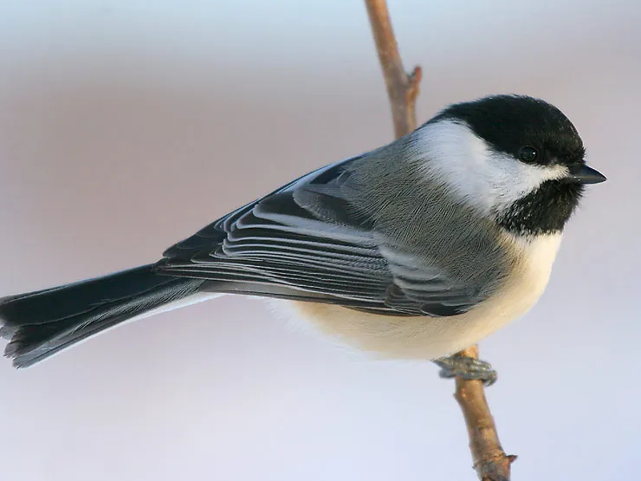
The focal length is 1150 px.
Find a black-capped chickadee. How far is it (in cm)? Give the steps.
Pixel: (364, 243)
Edges: (0, 334), (602, 178)
Apparent span = sqrt((602 - 0)^2 + (334 - 178)^2) = 622 px
Physical span: about 12.8 cm
Distance = focal length * physical span / apparent span = 1150 * 12.8 / 622 = 23.7 cm
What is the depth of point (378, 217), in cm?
23.8
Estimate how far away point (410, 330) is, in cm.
24.1
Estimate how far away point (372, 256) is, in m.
0.238
